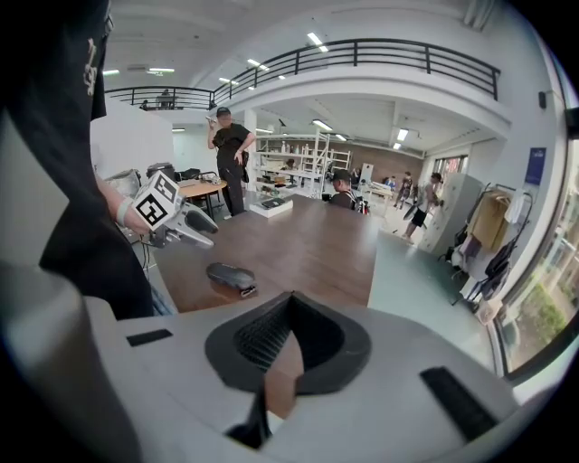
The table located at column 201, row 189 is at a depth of 58.1 in.
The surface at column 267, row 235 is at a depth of 26.7 in.
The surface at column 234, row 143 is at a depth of 66.2 in.
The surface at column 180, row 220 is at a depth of 9.8 in.
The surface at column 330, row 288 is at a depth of 17.1 in.
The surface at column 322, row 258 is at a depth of 22.3 in.
